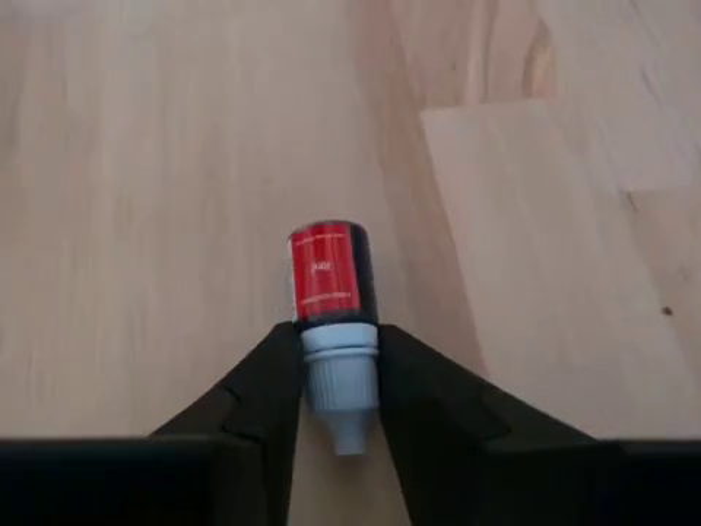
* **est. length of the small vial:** 0.046m.
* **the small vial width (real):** 0.014m.
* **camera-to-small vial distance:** 0.096m.
